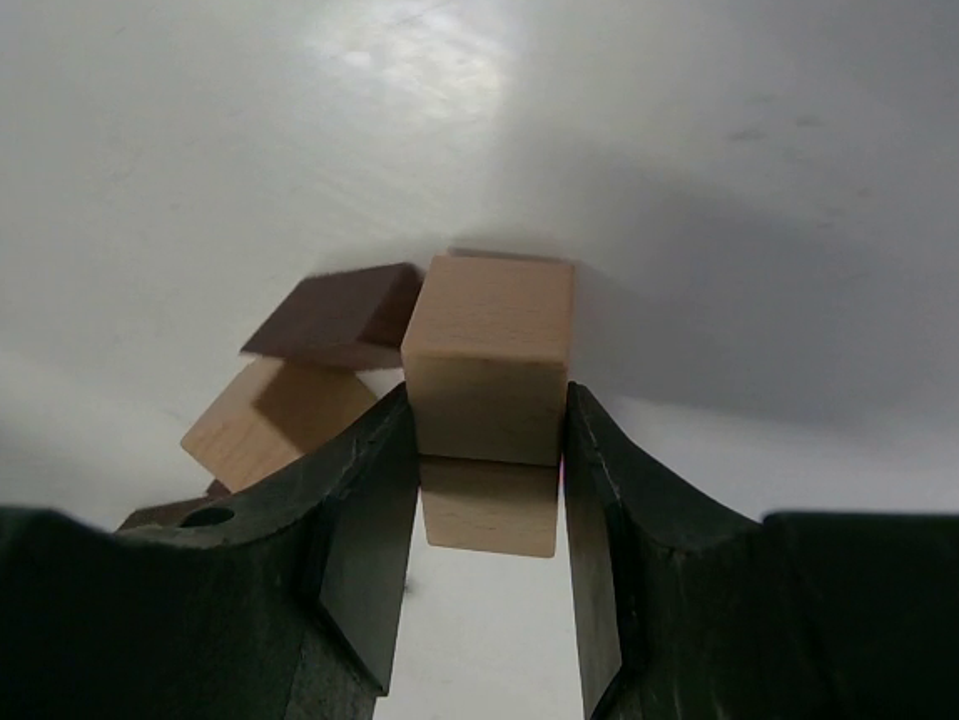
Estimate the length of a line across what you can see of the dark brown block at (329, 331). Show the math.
Real span ≈ 2.1 cm
Edges: (325, 364), (338, 273)
Apparent span = √((338 − 325)² + (364 − 273)²) = 92 px
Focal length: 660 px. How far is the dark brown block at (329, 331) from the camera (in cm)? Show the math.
Distance from the camera = focal length × real span / apparent span = 660 × 2.1 / 92 = 15.1 cm
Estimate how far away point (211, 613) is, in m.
0.051
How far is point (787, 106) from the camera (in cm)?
11.2
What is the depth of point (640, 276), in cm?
13.7
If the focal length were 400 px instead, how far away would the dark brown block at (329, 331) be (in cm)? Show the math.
Distance from the camera = focal length × real span / apparent span = 400 × 2.1 / 92 = 9.1 cm
